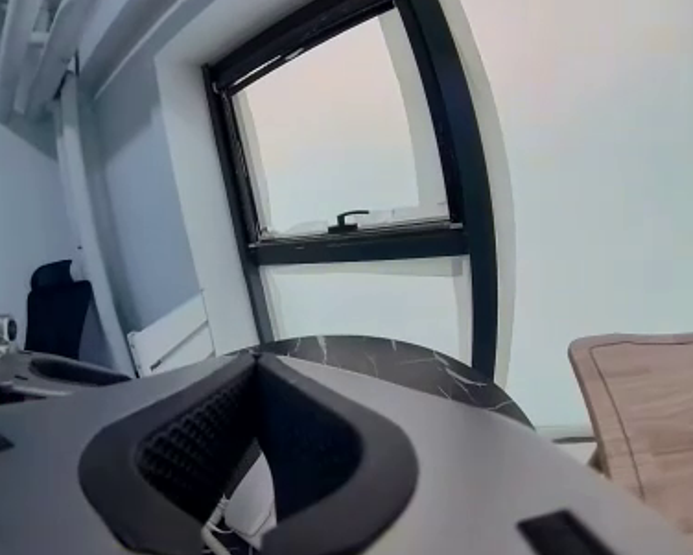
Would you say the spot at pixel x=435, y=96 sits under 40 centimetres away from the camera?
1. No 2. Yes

1

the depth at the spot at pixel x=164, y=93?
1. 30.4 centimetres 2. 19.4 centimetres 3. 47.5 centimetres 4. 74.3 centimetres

4

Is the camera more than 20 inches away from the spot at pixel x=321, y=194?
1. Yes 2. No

1

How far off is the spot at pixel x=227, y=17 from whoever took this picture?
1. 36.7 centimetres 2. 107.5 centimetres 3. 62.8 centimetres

3

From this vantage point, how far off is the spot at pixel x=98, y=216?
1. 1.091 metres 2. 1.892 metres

1

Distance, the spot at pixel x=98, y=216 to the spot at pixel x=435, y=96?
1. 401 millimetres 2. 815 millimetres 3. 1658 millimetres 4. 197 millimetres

3

